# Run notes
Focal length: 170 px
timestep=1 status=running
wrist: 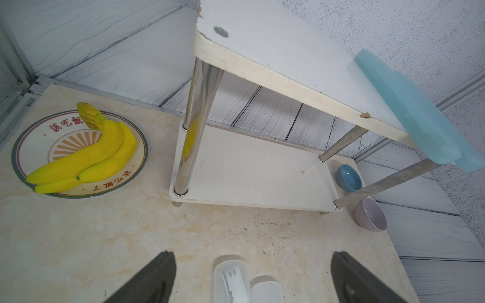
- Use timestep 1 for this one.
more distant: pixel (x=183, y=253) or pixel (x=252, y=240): pixel (x=252, y=240)
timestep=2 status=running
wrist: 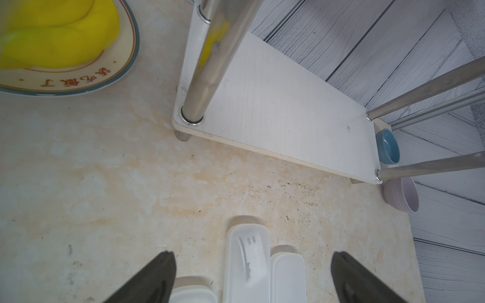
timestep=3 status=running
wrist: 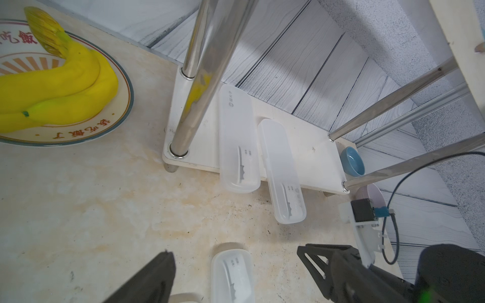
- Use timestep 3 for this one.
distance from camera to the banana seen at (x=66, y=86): 21.1 cm
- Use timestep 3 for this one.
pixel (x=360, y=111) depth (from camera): 67.9 cm
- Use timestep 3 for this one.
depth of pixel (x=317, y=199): 50.8 cm
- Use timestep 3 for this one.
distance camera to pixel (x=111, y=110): 28.0 cm
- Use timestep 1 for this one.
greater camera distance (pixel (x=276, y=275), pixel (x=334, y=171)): pixel (x=334, y=171)
